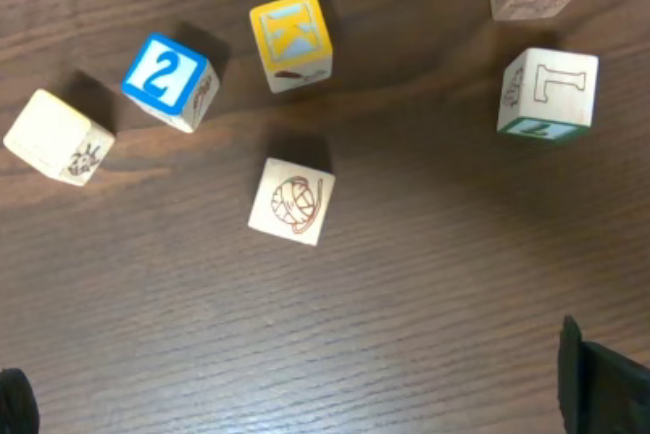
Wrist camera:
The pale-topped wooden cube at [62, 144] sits 17.6 cm from the gripper's fingertips.
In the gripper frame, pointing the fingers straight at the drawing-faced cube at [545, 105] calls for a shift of 10.9 cm to the right and 2.2 cm up.
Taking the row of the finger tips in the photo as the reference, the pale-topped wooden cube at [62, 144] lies above it.
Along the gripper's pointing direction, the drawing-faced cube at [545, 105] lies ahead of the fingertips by 14.7 cm.
